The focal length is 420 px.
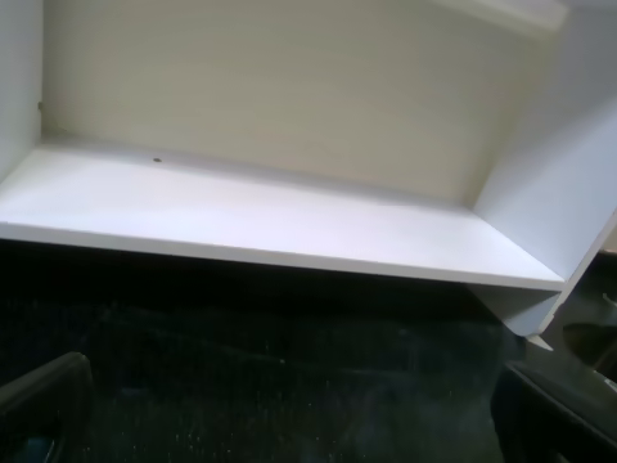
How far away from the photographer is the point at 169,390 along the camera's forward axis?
0.958 feet

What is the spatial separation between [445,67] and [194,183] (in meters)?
0.33

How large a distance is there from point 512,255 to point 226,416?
13.97 inches

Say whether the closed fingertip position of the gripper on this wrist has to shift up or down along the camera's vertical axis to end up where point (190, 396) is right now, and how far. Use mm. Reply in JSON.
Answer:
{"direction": "down", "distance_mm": 85}

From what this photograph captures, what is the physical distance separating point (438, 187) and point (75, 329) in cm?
47.5

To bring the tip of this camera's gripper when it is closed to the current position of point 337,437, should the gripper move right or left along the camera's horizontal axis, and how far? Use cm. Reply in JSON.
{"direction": "right", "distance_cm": 2.4}

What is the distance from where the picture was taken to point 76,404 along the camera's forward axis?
0.09 metres

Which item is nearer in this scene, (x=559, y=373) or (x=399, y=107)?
(x=559, y=373)

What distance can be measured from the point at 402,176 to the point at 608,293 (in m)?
0.41

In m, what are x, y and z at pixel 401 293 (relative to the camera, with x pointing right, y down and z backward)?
(0.111, 0.075, -0.508)

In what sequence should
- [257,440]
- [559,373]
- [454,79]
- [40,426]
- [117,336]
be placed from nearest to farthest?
[40,426], [257,440], [117,336], [559,373], [454,79]

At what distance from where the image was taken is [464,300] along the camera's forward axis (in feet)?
1.76

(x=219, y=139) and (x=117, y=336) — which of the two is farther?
(x=219, y=139)

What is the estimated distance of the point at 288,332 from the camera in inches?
15.17

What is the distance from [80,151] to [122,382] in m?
0.23

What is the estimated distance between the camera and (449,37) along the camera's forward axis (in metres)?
0.49

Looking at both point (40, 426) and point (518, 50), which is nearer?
point (40, 426)

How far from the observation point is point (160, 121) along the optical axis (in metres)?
0.46

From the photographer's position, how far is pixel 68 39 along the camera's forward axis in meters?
0.40

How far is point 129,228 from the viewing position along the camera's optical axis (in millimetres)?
295

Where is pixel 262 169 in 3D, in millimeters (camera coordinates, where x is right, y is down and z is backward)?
(-55, -74, -502)

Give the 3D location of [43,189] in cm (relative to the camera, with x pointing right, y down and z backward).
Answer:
(-20.2, -3.2, -31.1)

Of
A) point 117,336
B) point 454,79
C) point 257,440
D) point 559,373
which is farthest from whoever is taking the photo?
point 454,79

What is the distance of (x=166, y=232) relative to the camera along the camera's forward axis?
306 mm

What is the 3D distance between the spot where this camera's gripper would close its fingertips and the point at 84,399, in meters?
0.05

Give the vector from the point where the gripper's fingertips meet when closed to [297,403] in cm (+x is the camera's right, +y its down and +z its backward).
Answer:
(-0.5, 9.7, -21.5)

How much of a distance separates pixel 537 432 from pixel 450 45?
0.51 metres
